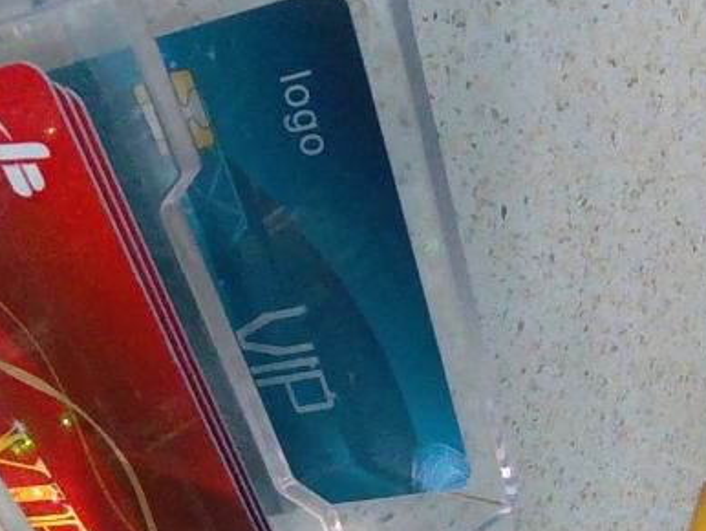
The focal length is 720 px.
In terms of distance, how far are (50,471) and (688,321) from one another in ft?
0.894

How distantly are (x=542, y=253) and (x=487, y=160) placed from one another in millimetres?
42

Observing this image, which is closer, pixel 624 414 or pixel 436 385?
pixel 436 385

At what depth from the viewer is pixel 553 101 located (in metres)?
0.214

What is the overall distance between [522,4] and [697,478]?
0.257 metres

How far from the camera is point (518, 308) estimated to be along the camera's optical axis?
225 mm

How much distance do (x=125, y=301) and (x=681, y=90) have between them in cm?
23.6

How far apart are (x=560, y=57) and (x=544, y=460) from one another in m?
0.136

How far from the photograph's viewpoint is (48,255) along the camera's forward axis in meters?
0.088

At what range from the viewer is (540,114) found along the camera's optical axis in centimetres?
21.2

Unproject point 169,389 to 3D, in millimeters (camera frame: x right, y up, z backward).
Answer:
(-25, -17, -97)

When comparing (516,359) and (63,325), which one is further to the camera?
(516,359)

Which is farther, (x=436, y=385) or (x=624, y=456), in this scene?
(x=624, y=456)

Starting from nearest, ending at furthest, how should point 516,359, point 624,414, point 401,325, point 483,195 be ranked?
point 401,325, point 483,195, point 516,359, point 624,414

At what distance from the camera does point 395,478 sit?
0.407 feet

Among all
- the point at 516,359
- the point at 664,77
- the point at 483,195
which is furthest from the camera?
the point at 664,77

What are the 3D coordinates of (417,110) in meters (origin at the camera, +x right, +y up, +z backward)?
(0.016, 0.039, -0.180)

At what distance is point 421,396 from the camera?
11.8cm

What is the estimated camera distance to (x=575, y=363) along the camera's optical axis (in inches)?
9.98

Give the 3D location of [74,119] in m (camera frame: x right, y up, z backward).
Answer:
(-0.032, 0.017, -0.081)

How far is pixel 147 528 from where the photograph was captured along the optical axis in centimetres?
10.9

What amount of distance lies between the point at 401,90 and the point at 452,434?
0.089 metres

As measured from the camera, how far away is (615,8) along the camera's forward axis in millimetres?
225
